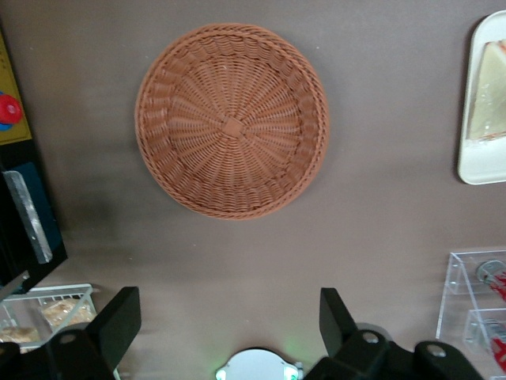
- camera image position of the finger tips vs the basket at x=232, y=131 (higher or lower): lower
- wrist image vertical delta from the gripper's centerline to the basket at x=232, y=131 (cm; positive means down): -9.7
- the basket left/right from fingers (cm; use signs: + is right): -2.4
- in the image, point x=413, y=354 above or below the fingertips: below
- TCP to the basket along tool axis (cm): 35.9
